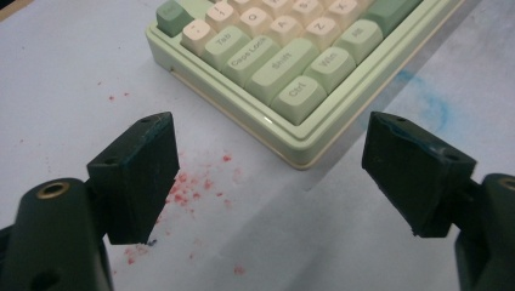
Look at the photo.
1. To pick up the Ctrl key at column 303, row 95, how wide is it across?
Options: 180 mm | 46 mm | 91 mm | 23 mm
23 mm
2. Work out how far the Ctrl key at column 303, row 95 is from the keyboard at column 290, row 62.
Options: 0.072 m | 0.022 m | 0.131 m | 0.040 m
0.022 m
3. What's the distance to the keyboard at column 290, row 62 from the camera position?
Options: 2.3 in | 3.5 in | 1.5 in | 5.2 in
5.2 in
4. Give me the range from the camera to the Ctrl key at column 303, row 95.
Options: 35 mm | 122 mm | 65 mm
122 mm
